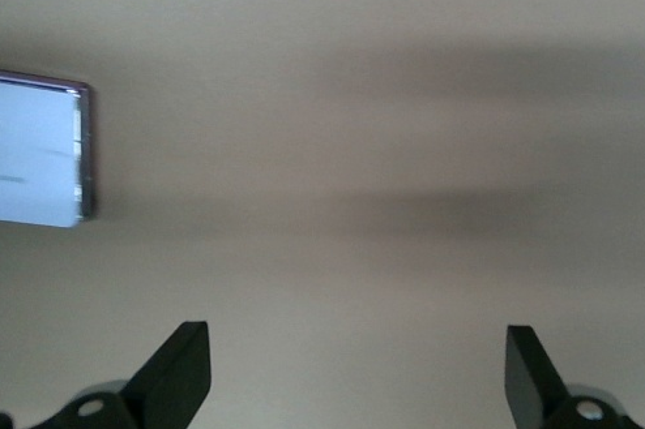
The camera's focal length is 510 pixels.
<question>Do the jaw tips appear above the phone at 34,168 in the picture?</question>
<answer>no</answer>
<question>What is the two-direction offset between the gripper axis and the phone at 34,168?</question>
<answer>left: 7.4 in, up: 1.5 in</answer>
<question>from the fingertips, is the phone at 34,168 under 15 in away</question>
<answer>yes</answer>
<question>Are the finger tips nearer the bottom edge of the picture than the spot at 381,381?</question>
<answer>no</answer>
